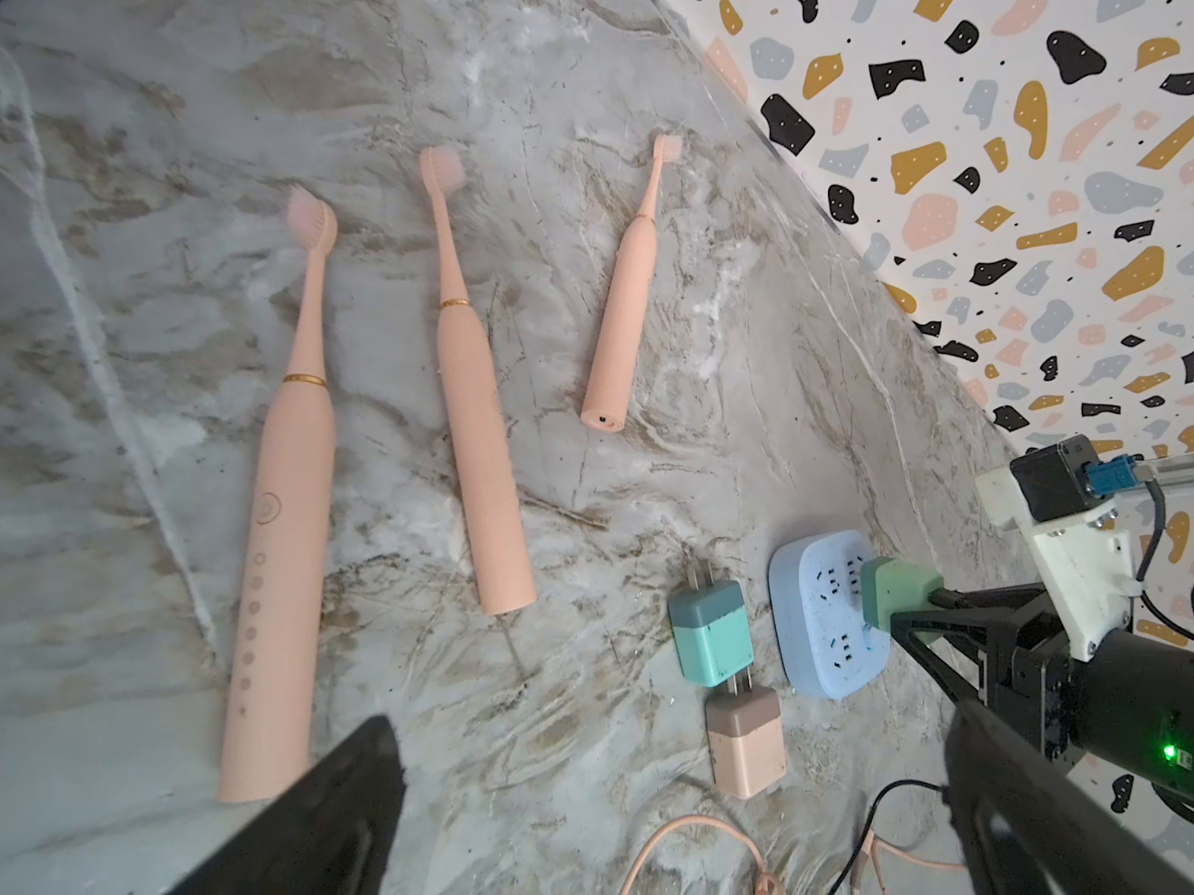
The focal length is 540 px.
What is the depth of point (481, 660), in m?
0.244
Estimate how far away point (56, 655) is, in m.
0.166
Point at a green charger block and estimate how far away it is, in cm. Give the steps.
Location: (708, 616)
Opposite edges: (675, 642), (749, 626)
Span in pixels = √((749 - 675)² + (642 - 626)²) = 76 px
Actual span ≈ 4.4 cm
Distance = focal length × actual span / span in pixels = 540 × 4.4 / 76 = 31.3 cm
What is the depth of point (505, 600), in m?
0.235
